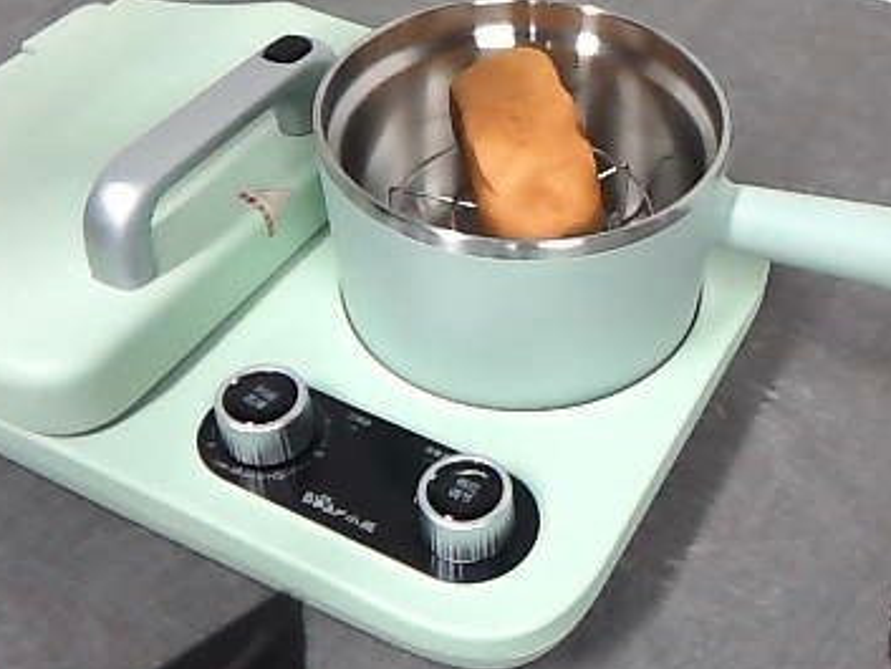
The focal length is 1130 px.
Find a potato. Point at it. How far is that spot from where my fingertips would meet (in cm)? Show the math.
Where the fingertips would meet: at (602, 627), depth: about 12.3 cm
Potato: at (526, 140), depth: about 42.3 cm
Forward = object depth - fingertip depth = 42.3 - 12.3 = 30.0 cm
Right of the fingertips: about -2.6 cm
Down from the fingertips: about -11.0 cm
Total distance = sqrt(forward^2 + right^2 + down^2) = sqrt(30.0^2 + (-2.6)^2 + (-11.0)^2) = 32.1 cm
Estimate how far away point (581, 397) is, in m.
0.440
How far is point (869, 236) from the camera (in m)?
0.422
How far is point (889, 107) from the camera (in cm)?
68.1
